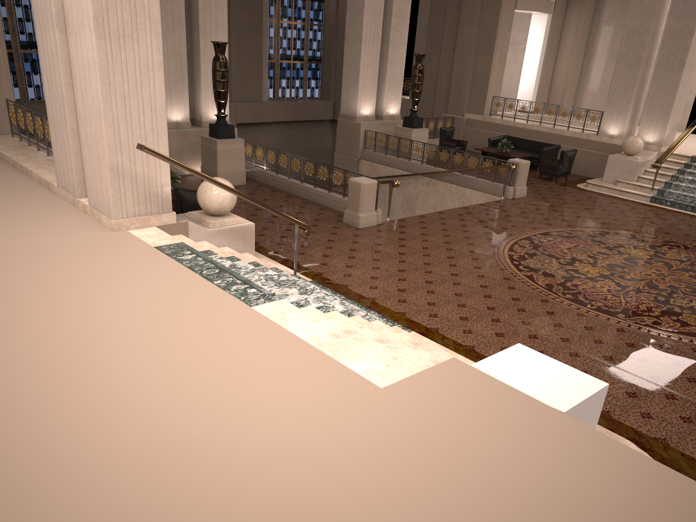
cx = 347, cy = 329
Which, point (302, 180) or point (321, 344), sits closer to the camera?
point (321, 344)

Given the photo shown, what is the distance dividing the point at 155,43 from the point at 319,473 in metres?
5.05

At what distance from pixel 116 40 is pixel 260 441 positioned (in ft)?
15.1

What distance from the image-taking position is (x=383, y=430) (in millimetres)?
3571

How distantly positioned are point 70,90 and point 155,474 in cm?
541

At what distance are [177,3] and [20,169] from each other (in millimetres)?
5855

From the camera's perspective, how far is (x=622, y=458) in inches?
137

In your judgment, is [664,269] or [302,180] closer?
[664,269]

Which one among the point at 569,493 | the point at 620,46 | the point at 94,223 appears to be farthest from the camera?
the point at 620,46

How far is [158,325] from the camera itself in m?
4.61

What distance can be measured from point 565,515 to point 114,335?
3.26 metres

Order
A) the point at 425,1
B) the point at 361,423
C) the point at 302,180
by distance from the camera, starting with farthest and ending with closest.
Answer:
the point at 425,1
the point at 302,180
the point at 361,423

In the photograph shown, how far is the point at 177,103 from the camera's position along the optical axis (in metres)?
13.1

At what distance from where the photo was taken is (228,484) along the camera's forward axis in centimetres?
306

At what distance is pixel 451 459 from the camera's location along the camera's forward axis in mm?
3367

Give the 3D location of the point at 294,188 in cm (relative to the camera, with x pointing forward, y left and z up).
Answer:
(1255, 112, 296)

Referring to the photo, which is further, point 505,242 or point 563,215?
point 563,215

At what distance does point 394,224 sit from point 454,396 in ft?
24.6

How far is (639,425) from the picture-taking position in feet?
18.3

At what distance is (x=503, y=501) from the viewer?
3.08 m

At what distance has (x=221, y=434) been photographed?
3.43 metres

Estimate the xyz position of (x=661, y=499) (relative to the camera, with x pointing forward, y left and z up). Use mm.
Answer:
(3189, -1670, -902)

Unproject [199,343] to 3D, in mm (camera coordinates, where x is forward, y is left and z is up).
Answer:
(4386, 1088, -101)
